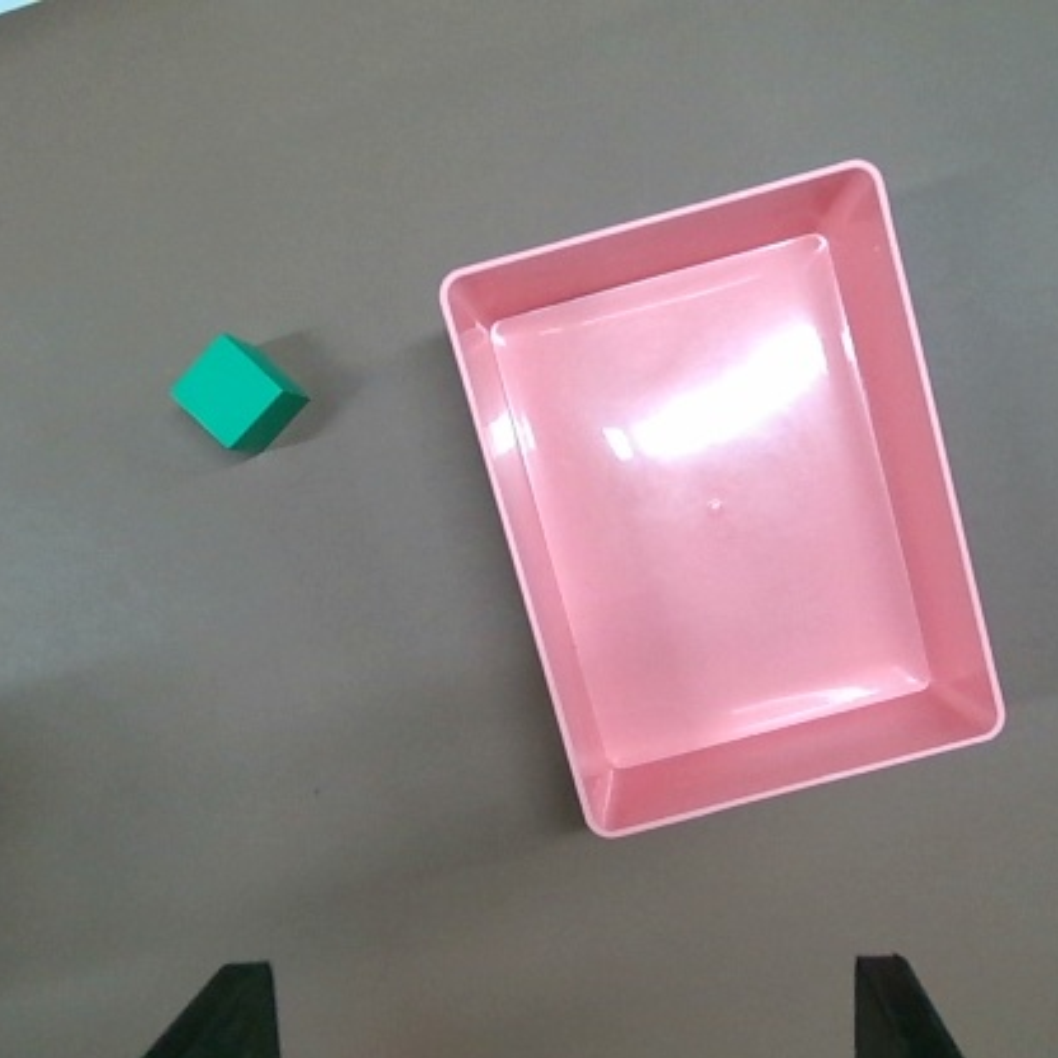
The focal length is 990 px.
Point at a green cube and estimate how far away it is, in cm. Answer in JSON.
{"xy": [232, 392], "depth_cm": 57.5}
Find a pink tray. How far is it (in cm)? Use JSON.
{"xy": [695, 380], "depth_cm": 62.0}
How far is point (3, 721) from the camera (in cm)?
65.2
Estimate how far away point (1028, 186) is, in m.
0.60
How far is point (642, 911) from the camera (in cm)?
66.4
